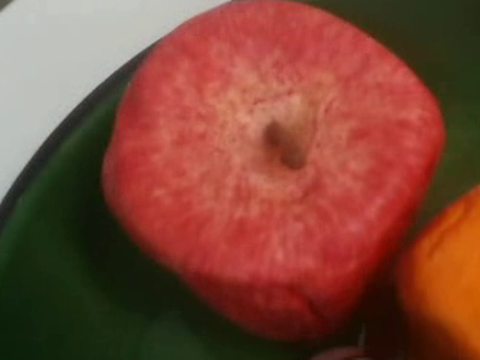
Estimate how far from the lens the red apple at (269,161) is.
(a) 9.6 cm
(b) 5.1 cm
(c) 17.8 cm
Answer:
c
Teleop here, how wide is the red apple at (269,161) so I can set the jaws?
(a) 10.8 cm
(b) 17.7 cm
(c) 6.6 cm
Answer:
c
